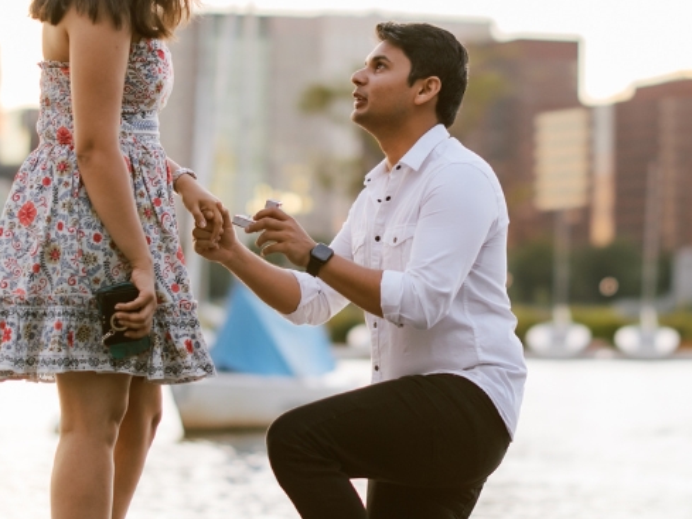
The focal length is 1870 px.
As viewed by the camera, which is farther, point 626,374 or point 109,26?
point 626,374

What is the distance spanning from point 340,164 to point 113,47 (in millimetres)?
69856

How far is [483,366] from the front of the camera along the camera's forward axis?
3290mm

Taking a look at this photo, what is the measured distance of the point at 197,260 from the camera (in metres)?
29.7

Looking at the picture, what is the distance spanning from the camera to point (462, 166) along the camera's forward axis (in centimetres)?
327

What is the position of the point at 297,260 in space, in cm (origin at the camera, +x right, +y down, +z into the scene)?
(-8, 0, 318)

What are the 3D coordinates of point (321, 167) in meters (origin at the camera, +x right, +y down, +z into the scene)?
(-0.98, -3.75, 75.93)

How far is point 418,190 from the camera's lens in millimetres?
3322

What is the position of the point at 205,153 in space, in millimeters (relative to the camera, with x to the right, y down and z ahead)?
(-2234, -1691, 29652)

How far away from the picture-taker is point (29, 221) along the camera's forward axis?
127 inches

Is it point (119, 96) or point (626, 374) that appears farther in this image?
point (626, 374)

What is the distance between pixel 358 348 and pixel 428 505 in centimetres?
4688

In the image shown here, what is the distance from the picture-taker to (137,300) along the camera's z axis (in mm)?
3098

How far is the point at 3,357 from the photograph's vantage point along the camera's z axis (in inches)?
124

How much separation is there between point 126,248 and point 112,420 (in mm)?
320

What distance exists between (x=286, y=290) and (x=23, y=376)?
1.56ft

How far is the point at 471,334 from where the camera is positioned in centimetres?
327

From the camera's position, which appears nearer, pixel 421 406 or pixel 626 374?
pixel 421 406

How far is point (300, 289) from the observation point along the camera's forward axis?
10.8ft

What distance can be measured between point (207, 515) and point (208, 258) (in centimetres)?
903

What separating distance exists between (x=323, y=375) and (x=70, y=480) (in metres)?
15.9
